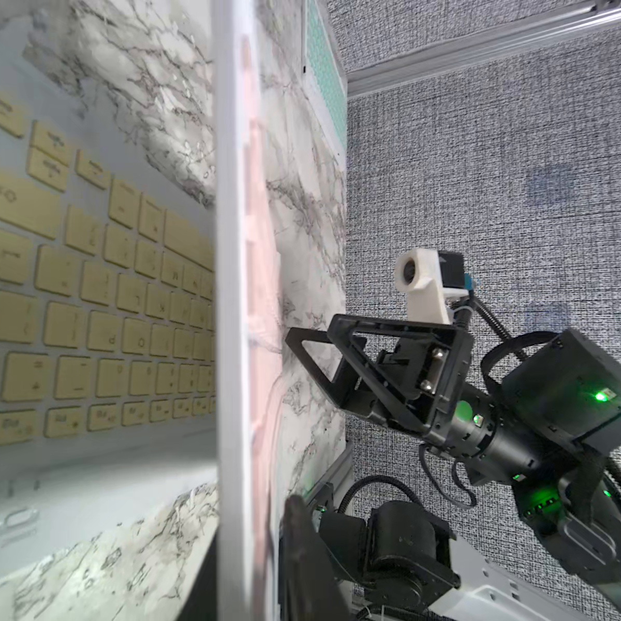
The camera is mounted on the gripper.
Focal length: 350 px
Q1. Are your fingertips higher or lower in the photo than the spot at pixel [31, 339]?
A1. Lower

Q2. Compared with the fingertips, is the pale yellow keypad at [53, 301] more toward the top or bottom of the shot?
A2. Top

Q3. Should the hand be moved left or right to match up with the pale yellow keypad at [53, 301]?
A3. Left

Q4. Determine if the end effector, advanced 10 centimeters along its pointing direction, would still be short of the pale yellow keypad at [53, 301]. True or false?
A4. False

